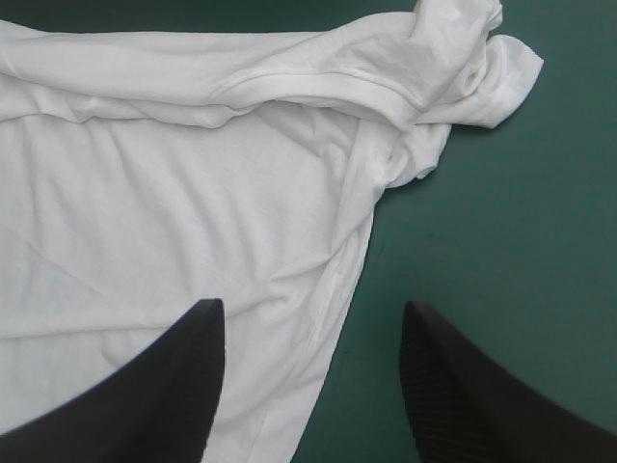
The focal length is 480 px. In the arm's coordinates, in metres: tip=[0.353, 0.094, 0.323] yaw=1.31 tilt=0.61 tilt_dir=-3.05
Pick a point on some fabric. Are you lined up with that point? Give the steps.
Fabric: at (180, 169)
Spot straight below the gripper: (381, 317)
Error right in the image ≈ -0.164 m
Error up in the image ≈ 0.119 m
Image right, in the arm's axes = (cos(yaw), sin(yaw)) = (cos(1.31), sin(1.31)) = (0.258, 0.966)
Image up, in the arm's axes = (-sin(yaw), cos(yaw)) = (-0.966, 0.258)
Move = error right × image right + error up × image up = -0.164 × (0.258, 0.966) + 0.119 × (-0.966, 0.258) = (-0.157, -0.128) m
Goal = tip + move = (0.353, 0.094) + (-0.157, -0.128) = (0.196, -0.034) m
Length of the move = √((-0.157)² + (-0.128)²) = 0.203 m
Lined up (within 0.02 m)? 0.203 ≥ 0.02, so no
